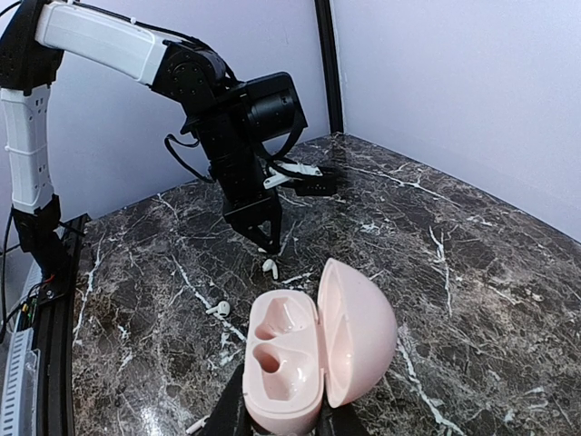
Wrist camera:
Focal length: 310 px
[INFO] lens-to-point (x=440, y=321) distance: 11.7 inches
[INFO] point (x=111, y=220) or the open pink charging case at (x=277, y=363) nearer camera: The open pink charging case at (x=277, y=363)
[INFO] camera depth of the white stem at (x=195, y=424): 9.4 inches
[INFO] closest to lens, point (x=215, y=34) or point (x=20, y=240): Point (x=20, y=240)
